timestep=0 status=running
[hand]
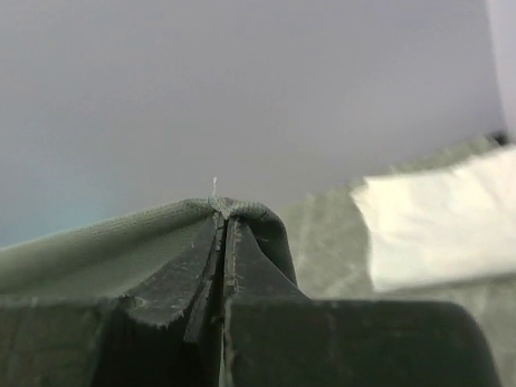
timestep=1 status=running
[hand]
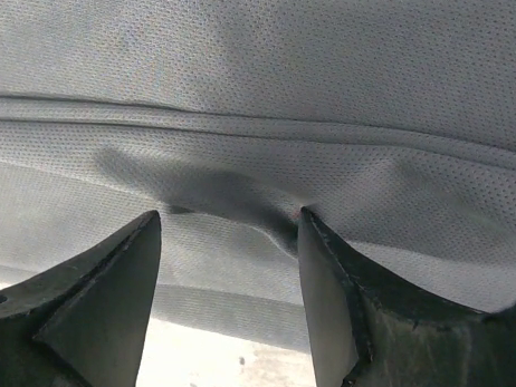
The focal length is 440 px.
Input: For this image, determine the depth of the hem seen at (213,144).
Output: 129 mm
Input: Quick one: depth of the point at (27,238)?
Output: 188 mm
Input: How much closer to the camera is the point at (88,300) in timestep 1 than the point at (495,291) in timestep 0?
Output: 493 mm
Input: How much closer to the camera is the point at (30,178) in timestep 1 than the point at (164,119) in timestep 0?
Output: 591 mm
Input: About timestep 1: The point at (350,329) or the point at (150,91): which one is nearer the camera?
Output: the point at (350,329)
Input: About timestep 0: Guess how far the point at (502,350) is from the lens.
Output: 524 mm
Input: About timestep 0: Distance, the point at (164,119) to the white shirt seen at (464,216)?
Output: 500 mm
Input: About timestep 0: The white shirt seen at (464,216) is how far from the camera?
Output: 645 mm
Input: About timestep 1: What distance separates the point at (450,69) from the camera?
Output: 106 mm
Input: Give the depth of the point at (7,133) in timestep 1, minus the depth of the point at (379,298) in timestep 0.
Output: -498 mm
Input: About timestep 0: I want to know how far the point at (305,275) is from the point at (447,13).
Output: 457 mm
